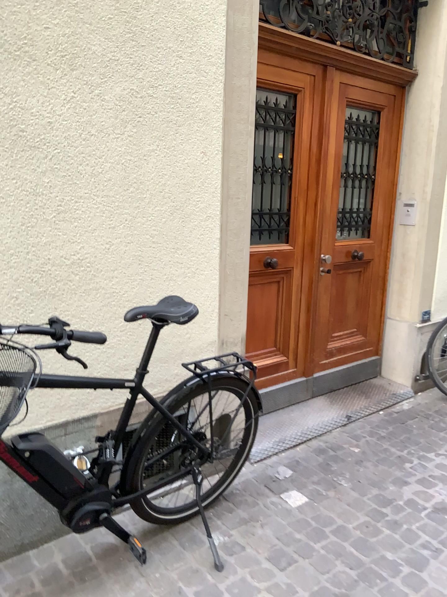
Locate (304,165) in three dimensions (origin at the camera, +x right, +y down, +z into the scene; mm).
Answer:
(488, -793, 3025)

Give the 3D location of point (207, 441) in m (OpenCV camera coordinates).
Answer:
(-0.08, 0.66, 2.29)

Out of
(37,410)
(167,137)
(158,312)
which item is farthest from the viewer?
(167,137)

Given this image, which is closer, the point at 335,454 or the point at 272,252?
the point at 335,454

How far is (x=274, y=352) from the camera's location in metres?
3.18

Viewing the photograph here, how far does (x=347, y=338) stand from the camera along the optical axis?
363 centimetres

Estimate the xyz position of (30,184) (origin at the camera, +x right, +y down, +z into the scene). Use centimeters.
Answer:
(-69, -40, 176)

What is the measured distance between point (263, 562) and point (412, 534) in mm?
700

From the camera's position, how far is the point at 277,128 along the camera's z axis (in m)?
2.88

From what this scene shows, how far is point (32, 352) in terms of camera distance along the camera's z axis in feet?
4.21

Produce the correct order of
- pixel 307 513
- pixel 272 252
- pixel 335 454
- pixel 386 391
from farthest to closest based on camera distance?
pixel 386 391 > pixel 272 252 > pixel 335 454 > pixel 307 513

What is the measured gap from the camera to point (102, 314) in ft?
6.68

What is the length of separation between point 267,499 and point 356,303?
1730 mm

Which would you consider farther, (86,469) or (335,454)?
(335,454)

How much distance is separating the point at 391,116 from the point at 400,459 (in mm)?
2263

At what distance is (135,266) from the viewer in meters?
2.09

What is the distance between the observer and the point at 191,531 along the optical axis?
2141 mm

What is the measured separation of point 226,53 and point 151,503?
1961 mm

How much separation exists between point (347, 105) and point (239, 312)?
162 centimetres

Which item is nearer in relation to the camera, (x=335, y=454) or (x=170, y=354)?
(x=170, y=354)

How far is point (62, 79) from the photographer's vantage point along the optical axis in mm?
1769

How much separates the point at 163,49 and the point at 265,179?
108 cm

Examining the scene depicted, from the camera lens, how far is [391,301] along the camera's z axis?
3.73 m
